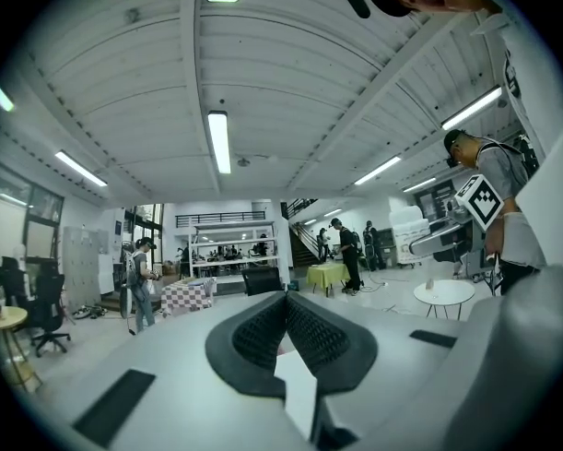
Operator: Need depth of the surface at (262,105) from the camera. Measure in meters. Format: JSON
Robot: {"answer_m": 1.53}
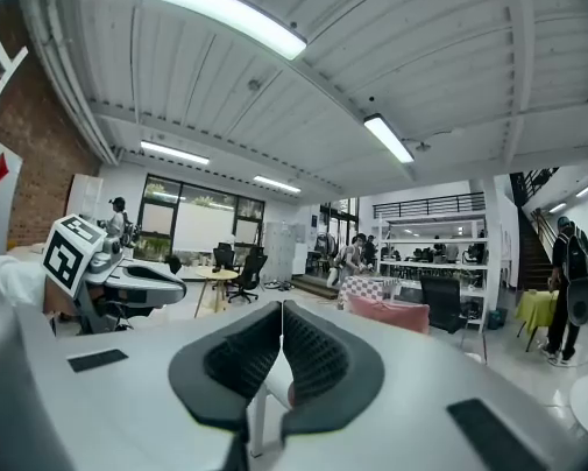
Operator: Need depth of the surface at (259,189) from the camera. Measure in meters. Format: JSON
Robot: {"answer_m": 5.76}
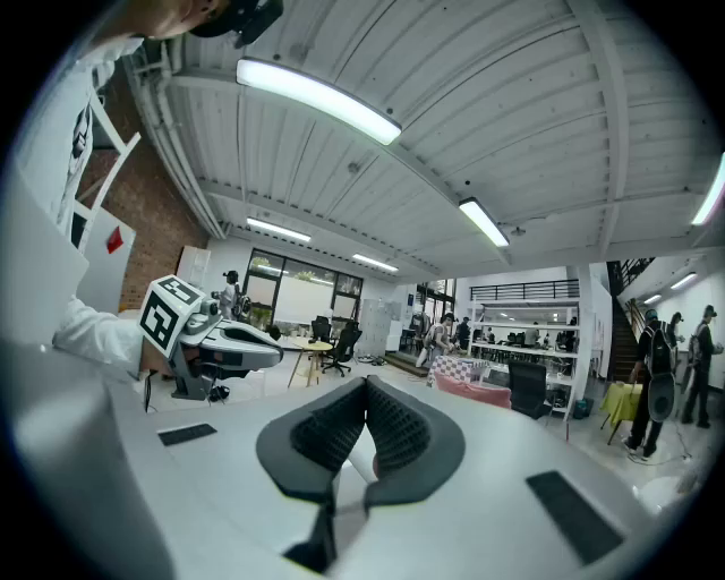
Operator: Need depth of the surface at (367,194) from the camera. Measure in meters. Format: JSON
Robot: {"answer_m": 2.40}
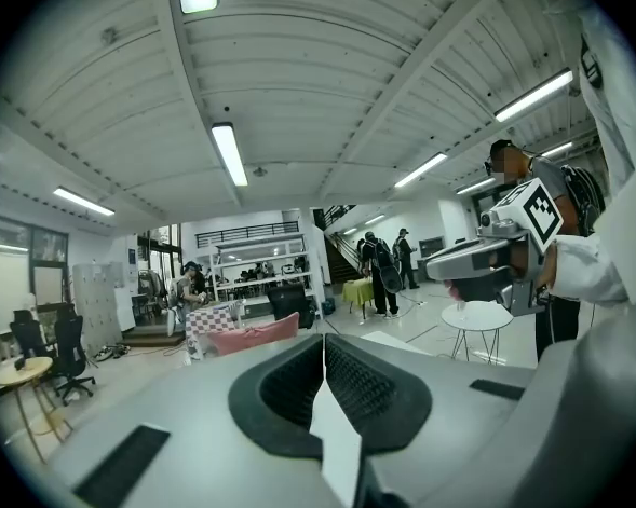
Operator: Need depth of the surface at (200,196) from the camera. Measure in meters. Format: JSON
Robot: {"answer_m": 3.08}
